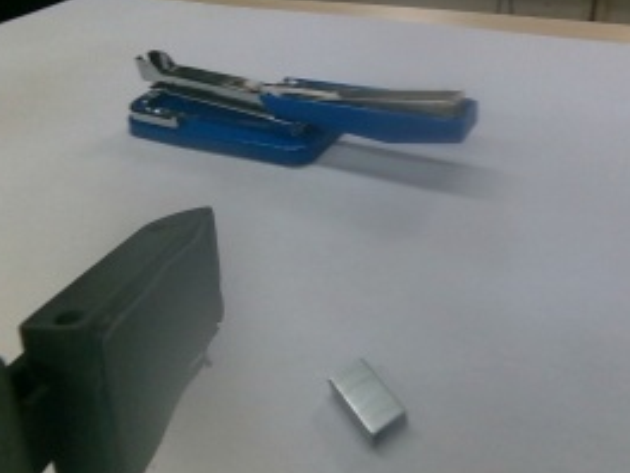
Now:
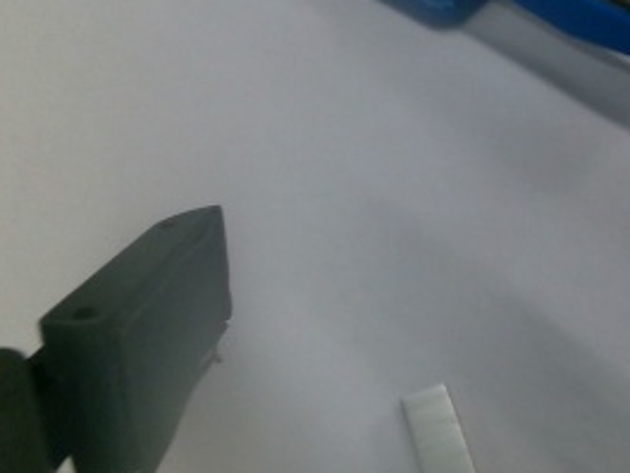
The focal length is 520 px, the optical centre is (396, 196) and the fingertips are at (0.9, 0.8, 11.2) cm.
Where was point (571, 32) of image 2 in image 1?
[388, 141]
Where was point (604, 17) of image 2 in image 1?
[403, 122]
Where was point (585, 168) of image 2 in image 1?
[425, 219]
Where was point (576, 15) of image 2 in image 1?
[387, 127]
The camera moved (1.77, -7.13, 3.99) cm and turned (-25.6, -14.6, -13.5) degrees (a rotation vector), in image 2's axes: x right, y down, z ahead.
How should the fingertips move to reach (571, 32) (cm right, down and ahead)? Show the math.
Match in image 1: (388, 141)
Lens distortion: small
With the camera's turn undone = (388, 141) rotated by (25.6, 14.6, 13.5) degrees = (582, -113)
Parallax in y = -113 - 32 = -145 px
Pixels from centre = -113 - 196 = -309 px
Depth = (focal length * move down - pixels from centre * move ahead) / parallax = (520 * (-7.13) - (-309) * 3.99) / (-145) = (-3707.6 - (-1232.91)) / (-145) = -2474.69 / (-145) = 17.1 cm
Right of the camera = (x - centre x) * depth / focal length = (571 - 396) * 17.1 / 520 = 5.8 cm
Down from the camera = (y - centre y) * depth / focal length = (32 - 196) * 17.1 / 520 = -5.4 cm
Offset = (right, down, depth) - fingertips = (5.8, -5.4, 17.1) - (0.9, 0.8, 11.2) = (4.9, -6.2, 5.9) cm
Is that point where the fingertips would close? no
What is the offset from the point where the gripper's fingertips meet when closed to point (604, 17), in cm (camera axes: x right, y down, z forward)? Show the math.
Match in image 1: (403, 122)
Lens distortion: small
With the camera's turn undone = (403, 122) rotated by (25.6, 14.6, 13.5) degrees = (609, -137)
Parallax in y = -137 - 17 = -154 px
Pixels from centre = -137 - 196 = -333 px
Depth = (focal length * move down - pixels from centre * move ahead) / parallax = (520 * (-7.13) - (-333) * 3.99) / (-154) = (-3707.6 - (-1328.67)) / (-154) = -2378.93 / (-154) = 15.4 cm
Right of the camera = (x - centre x) * depth / focal length = (604 - 396) * 15.4 / 520 = 6.2 cm
Down from the camera = (y - centre y) * depth / focal length = (17 - 196) * 15.4 / 520 = -5.3 cm
Offset = (right, down, depth) - fingertips = (6.2, -5.3, 15.4) - (0.9, 0.8, 11.2) = (5.3, -6.1, 4.2) cm
Is that point where the fingertips would close? no
